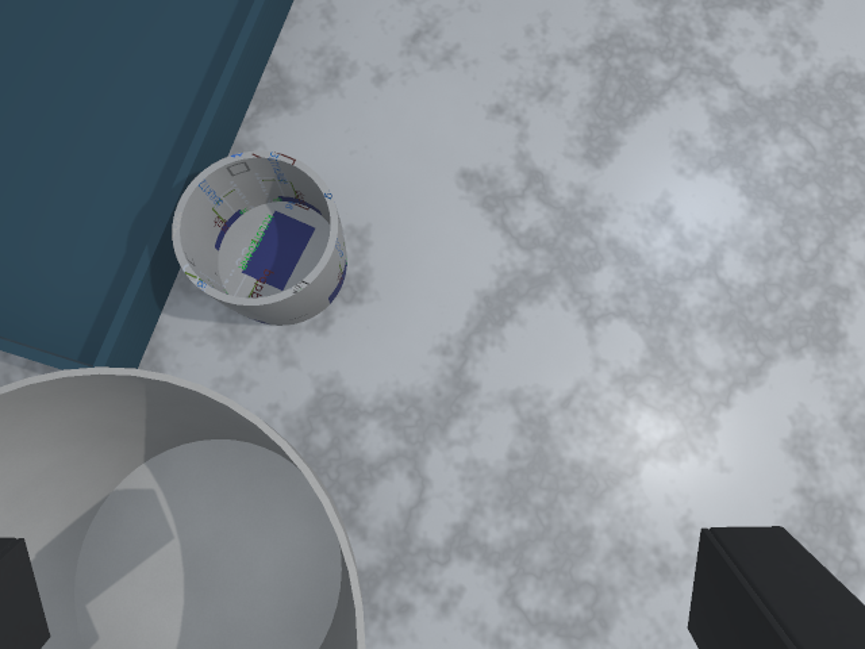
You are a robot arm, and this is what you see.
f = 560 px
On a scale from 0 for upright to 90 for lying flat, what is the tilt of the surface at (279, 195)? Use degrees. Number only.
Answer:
5
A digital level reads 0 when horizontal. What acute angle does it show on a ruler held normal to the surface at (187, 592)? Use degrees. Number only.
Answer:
90
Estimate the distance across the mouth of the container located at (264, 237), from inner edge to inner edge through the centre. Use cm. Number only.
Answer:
6
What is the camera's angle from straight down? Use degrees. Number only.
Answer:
12
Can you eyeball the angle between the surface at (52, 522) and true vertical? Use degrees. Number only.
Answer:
11
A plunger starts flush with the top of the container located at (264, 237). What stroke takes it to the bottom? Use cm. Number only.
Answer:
4
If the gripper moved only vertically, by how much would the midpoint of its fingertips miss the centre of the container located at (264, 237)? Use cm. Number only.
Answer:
12
